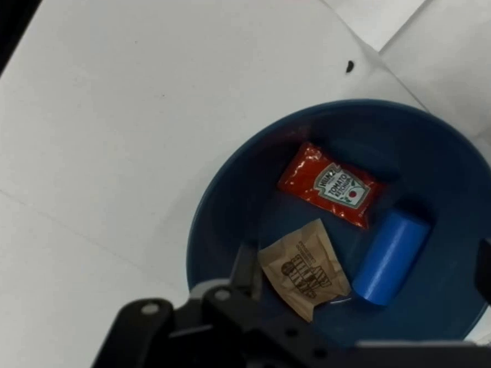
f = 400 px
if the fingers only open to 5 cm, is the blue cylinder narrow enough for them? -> Yes.
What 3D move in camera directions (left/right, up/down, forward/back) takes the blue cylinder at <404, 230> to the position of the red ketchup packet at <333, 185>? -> 5 cm to the left, then 3 cm up, then 0 cm back.
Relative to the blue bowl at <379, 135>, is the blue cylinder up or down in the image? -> Down.
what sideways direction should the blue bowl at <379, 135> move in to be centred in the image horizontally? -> Left.
